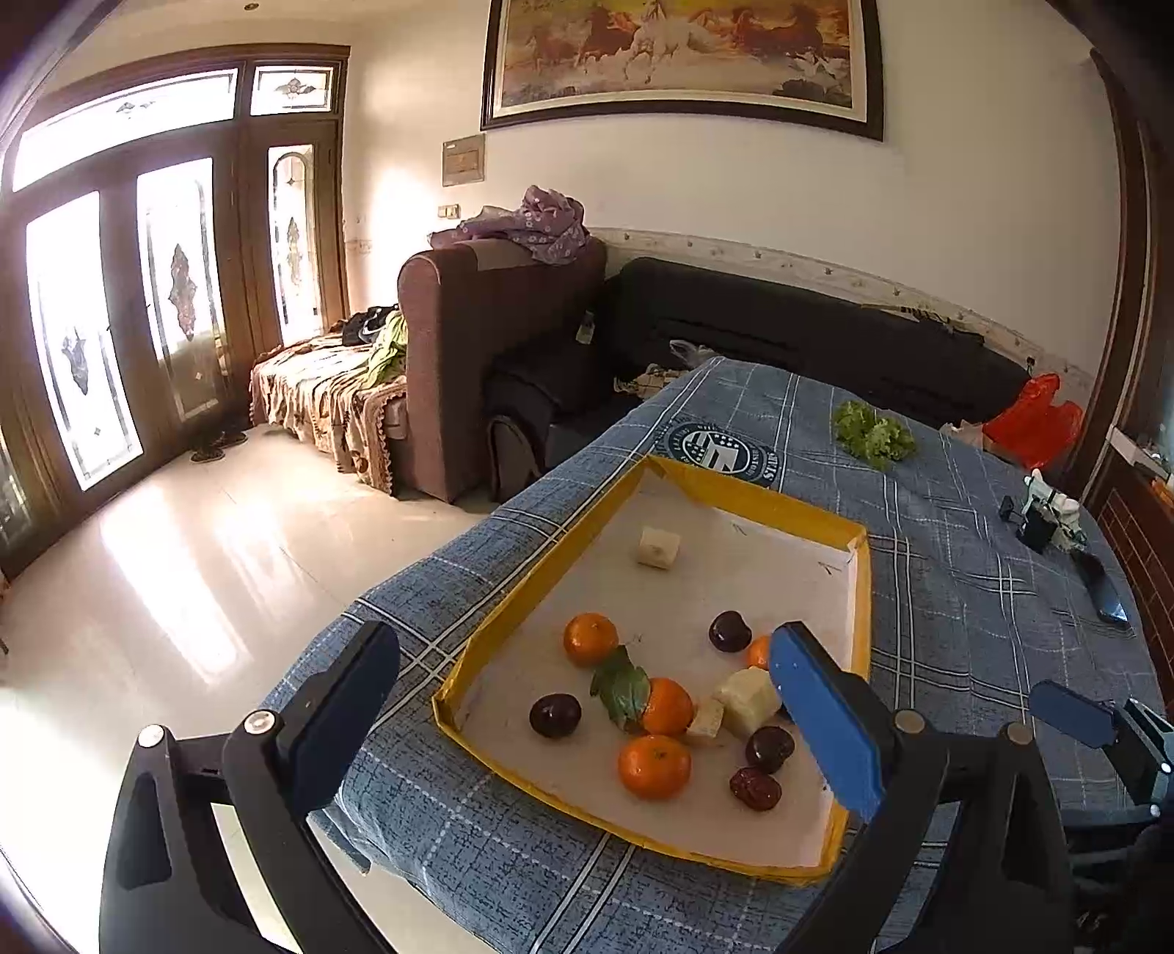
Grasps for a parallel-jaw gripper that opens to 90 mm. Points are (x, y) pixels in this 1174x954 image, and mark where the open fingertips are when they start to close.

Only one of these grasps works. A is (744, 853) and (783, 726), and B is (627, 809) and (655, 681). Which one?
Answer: B

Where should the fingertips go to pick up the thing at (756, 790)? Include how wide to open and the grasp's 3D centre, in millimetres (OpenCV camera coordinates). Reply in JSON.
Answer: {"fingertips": [[666, 672], [721, 768]], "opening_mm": 72, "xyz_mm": [63, 131, 236]}

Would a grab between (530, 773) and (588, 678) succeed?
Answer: Yes

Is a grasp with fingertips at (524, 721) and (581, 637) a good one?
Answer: No

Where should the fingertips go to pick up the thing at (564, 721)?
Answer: [[512, 718], [597, 724]]

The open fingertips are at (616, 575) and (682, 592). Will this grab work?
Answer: No

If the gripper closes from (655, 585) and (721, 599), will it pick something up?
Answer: No

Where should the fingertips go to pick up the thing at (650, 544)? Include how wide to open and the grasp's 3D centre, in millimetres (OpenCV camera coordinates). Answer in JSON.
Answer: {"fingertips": [[623, 553], [687, 567]], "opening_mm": 52, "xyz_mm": [55, 52, 351]}

